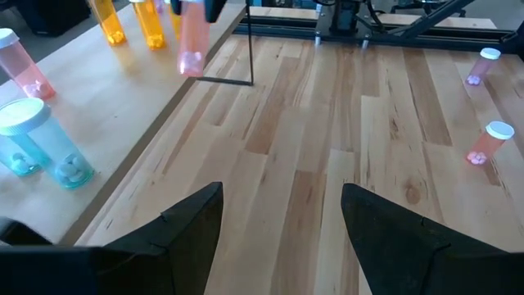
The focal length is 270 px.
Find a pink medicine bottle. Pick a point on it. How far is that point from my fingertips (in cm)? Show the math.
Where the fingertips would meet: pixel (288, 196), depth: about 11.0 cm
Pink medicine bottle: pixel (499, 131), depth: about 32.5 cm
Ahead = object depth - fingertip depth = 32.5 - 11.0 = 21.5 cm
Right of the fingertips: about 28.3 cm
Down from the fingertips: about -4.2 cm
Distance = sqrt(ahead^2 + right^2 + down^2) = sqrt(21.5^2 + 28.3^2 + (-4.2)^2) = 35.8 cm
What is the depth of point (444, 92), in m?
0.478
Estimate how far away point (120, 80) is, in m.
0.278
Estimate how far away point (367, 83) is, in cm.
50.8
